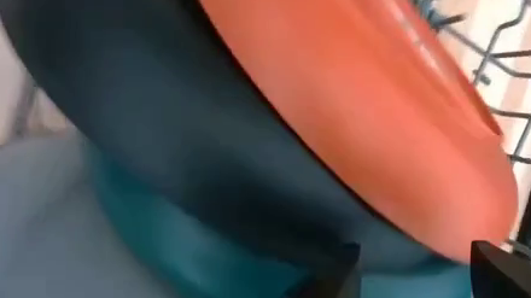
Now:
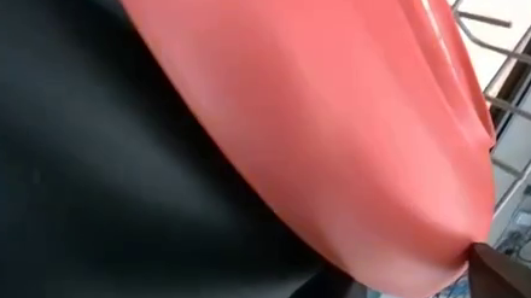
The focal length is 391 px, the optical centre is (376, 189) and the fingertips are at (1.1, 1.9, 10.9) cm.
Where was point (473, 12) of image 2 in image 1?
[505, 51]
